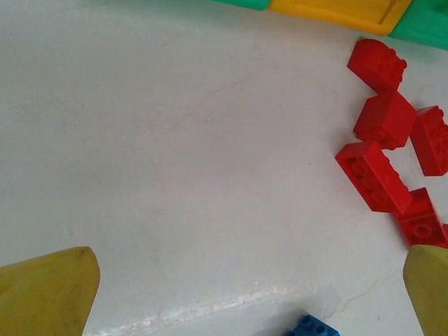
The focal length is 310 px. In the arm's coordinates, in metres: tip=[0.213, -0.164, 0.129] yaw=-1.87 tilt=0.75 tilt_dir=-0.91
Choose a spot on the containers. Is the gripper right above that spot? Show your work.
Containers: pixel (330, 4)
Where the gripper would land: (164, 227)
Gap right in the image ≈ 0.106 m
Gap up in the image ≈ 0.157 m
Image right, in the arm's axes = (cos(yaw), sin(yaw)) = (cos(-1.87), sin(-1.87)) = (-0.295, -0.956)
Image up, in the arm's axes = (-sin(yaw), cos(yaw)) = (0.956, -0.295)
Move = gap right × image right + gap up × image up = 0.106 × (-0.295, -0.956) + 0.157 × (0.956, -0.295) = (0.119, -0.148) m
Target = tip + move = (0.213, -0.164) + (0.119, -0.148) = (0.332, -0.312) m
Length of the move = √(0.119² + (-0.148)²) = 0.190 m
Lined up (within 0.02 m)? 0.190 ≥ 0.02, so no
